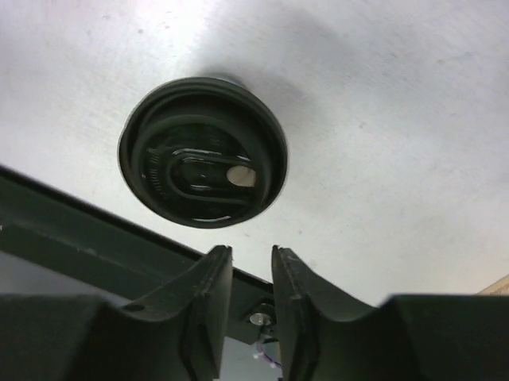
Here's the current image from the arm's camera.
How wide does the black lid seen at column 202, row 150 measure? roughly 89 mm
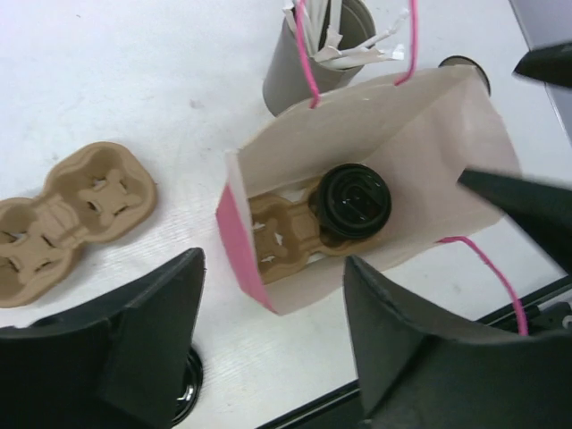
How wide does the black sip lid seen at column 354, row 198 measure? roughly 86 mm
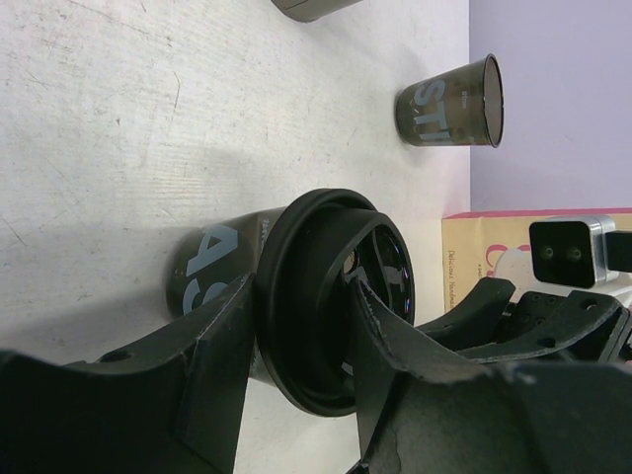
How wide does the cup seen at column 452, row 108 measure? roughly 71 mm
